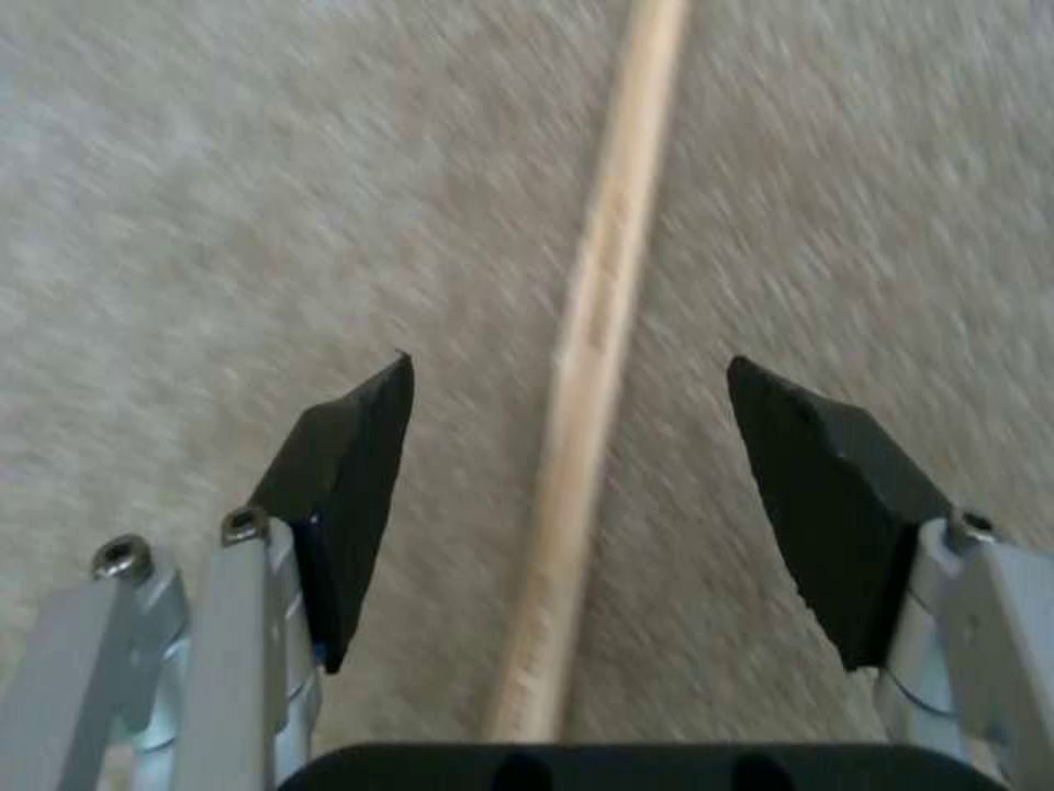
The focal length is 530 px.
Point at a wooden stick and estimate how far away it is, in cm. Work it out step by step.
Position in the image: (598, 320)
Endpoints: (556, 364), (620, 375)
Apparent size = sqrt((620 - 556)^2 + (375 - 364)^2) = 65 px
Actual size ≈ 1.9 cm
Distance = focal length * actual size / apparent size = 530 * 1.9 / 65 = 15.5 cm
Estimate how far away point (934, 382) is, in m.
0.134
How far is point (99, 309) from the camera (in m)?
0.216
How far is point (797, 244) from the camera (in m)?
0.150
